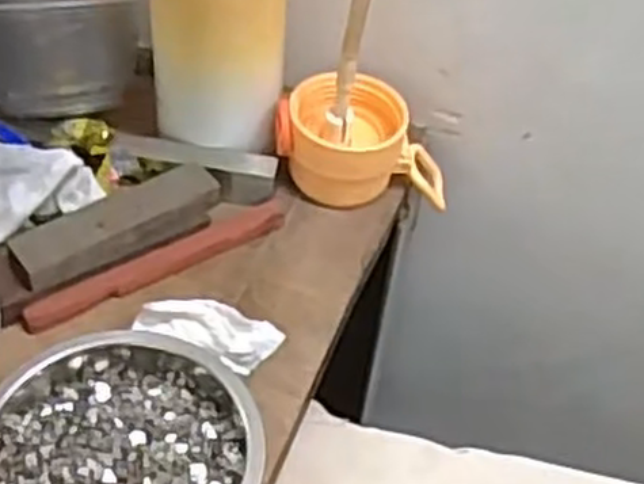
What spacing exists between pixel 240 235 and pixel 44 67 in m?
0.145

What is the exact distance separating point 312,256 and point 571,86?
0.177 metres

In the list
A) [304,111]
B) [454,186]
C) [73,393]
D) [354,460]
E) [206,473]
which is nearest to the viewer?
[206,473]

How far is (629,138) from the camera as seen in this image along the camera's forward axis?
0.594 meters

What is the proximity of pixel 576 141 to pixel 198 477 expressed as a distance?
314 millimetres

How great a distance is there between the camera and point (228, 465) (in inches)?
17.49

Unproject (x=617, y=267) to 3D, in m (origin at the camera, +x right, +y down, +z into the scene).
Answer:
(0.195, 0.017, 0.673)

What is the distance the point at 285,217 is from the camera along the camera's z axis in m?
0.566

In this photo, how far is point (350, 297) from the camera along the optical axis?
0.538 m

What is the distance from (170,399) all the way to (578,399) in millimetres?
396

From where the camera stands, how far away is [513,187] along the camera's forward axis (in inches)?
25.62

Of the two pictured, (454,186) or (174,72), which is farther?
(454,186)

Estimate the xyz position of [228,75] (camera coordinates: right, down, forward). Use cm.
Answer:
(-4.8, -8.5, 52.7)

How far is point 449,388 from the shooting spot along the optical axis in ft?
2.585

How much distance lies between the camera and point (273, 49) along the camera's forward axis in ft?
1.783

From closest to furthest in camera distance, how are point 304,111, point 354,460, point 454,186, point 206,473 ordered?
point 206,473 < point 354,460 < point 304,111 < point 454,186

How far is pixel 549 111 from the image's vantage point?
23.40 inches

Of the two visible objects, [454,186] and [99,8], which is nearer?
[99,8]

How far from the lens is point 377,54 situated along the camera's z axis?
60.3 cm

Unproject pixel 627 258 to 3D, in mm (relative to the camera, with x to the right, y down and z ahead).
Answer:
(199, 11, 665)

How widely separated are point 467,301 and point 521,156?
5.83 inches

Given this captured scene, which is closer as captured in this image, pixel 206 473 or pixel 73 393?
pixel 206 473

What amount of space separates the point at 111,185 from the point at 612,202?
0.308 m
